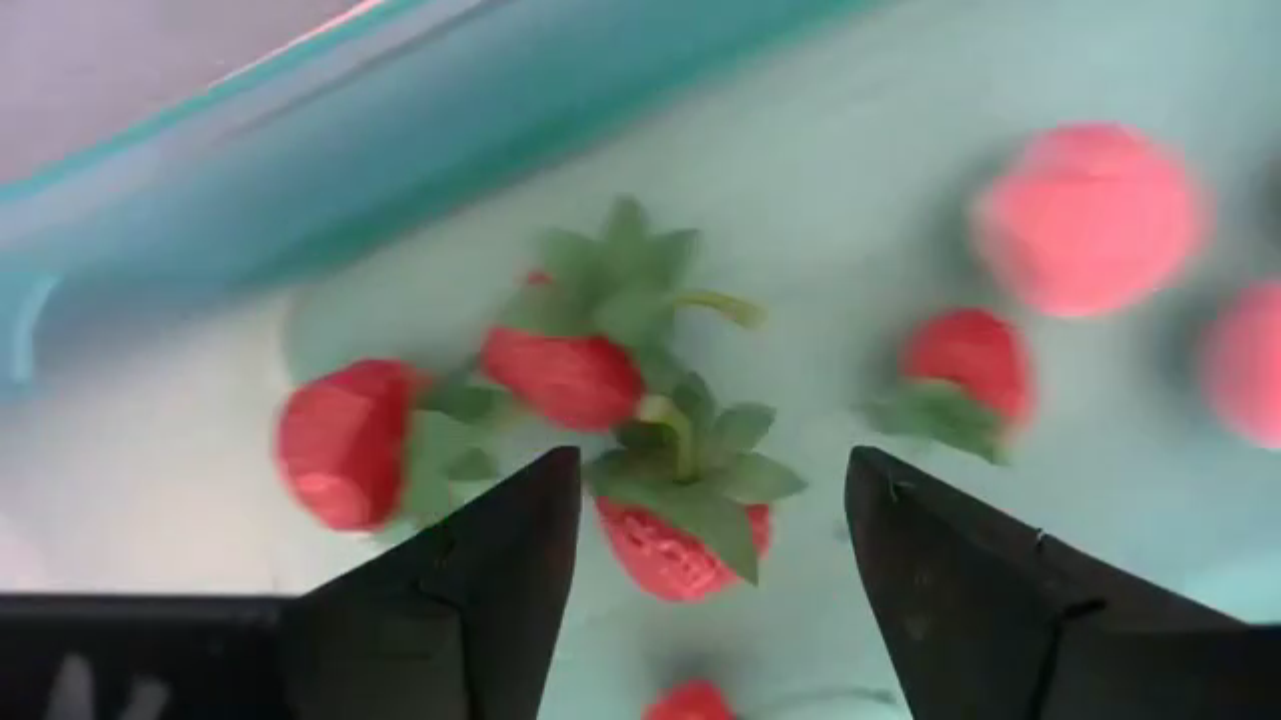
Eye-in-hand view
Q1. If a person has spotted the strawberry at (963, 399), is looking rightward in the picture the right advice for finding the green stem at (745, 313)?
A1. no

Q2. If one sentence says the small red fruit at (345, 417) is not left of centre and another says the small red fruit at (345, 417) is not right of centre, which sentence is wrong, the first or the second?
A2. the first

Q3. If a text caption were centered exactly between the strawberry at (963, 399) and the small red fruit at (345, 417), on which side of the caption would the strawberry at (963, 399) be: right or left?
A3. right

